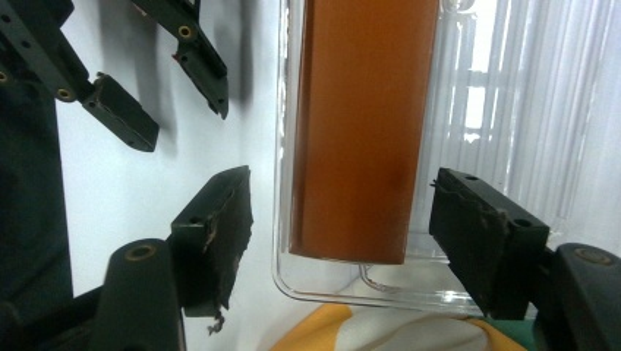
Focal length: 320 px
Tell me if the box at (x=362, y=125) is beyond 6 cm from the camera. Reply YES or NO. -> YES
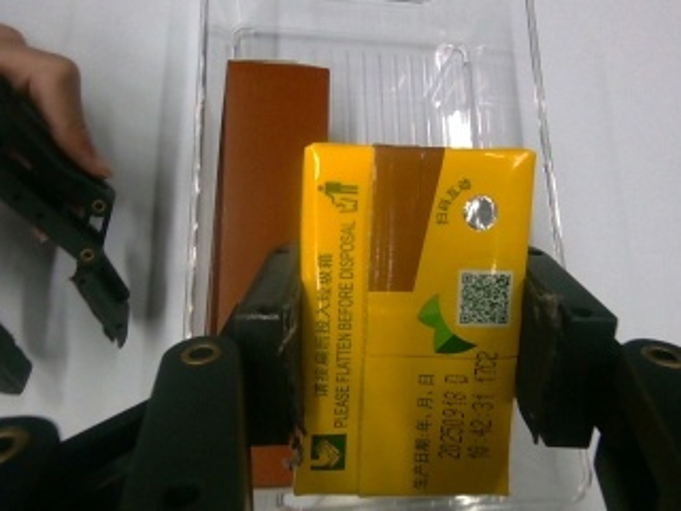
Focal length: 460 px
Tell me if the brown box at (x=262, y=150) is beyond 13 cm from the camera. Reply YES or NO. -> YES
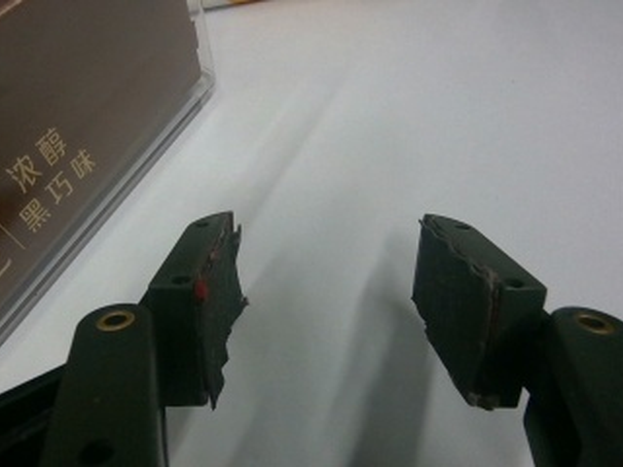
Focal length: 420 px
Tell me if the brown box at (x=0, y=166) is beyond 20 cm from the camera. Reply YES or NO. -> NO
